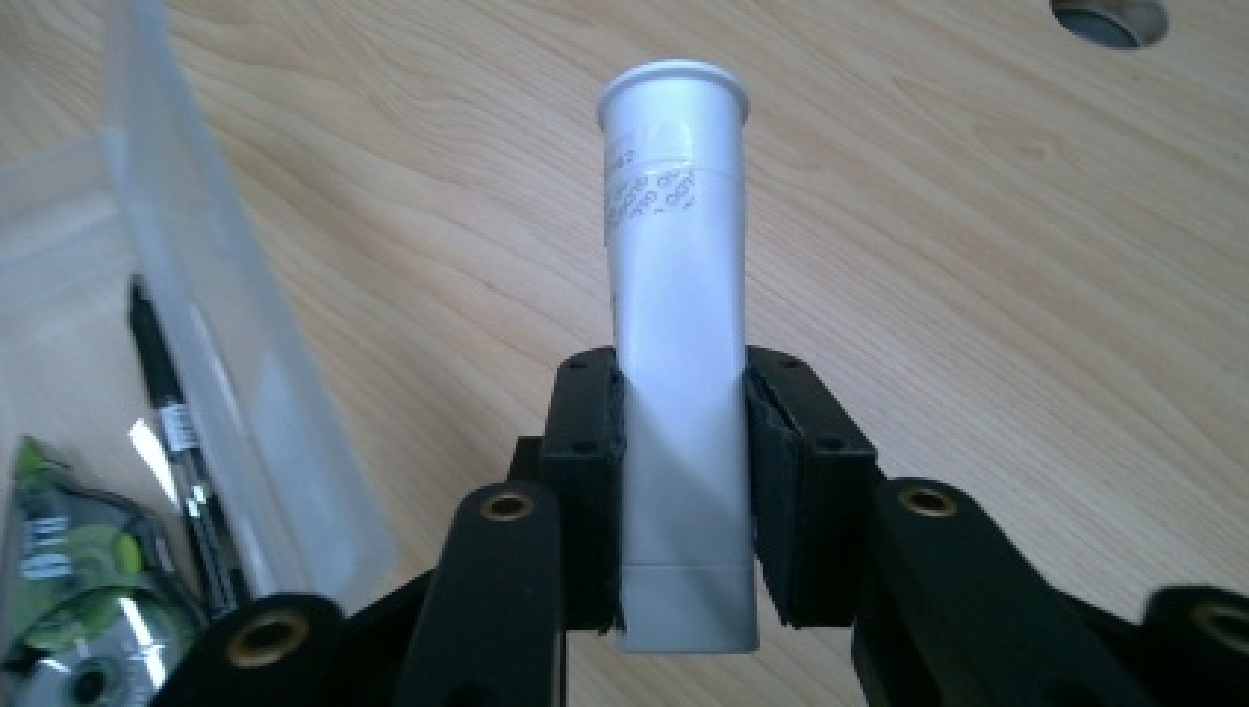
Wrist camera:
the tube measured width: 0.7 in.
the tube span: 3.6 in.
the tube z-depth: 3.7 in.
